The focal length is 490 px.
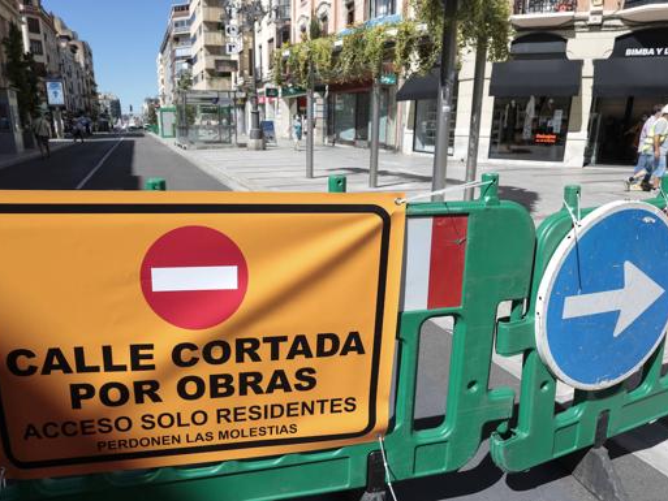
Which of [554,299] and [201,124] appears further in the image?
[201,124]

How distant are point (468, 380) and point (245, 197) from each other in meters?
1.21

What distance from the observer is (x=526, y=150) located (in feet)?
61.2

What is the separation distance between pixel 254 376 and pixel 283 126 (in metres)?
40.1

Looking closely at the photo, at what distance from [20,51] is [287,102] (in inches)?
721

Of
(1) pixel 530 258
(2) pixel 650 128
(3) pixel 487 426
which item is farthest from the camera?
(2) pixel 650 128

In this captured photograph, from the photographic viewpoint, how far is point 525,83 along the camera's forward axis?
17.3m

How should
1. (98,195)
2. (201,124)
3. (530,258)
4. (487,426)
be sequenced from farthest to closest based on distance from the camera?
(201,124)
(487,426)
(530,258)
(98,195)

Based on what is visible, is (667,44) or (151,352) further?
(667,44)

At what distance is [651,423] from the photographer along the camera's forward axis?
9.82 ft

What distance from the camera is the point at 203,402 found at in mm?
1778

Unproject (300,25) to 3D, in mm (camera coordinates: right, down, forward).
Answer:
(-2360, -15631, 33988)

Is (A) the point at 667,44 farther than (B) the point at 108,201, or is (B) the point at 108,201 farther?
(A) the point at 667,44

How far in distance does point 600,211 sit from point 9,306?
2210mm

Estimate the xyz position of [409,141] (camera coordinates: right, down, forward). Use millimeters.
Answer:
(3508, -5094, 22827)

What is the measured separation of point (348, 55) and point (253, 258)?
10616 mm

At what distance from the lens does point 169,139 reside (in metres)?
40.3

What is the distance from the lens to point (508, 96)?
18.1m

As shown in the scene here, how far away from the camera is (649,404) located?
2574mm

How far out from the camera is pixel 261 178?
13382 mm

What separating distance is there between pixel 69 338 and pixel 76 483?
56cm

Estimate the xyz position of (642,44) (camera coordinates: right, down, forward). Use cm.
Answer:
(1016, -678, 1618)

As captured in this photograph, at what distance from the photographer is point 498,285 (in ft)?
6.57
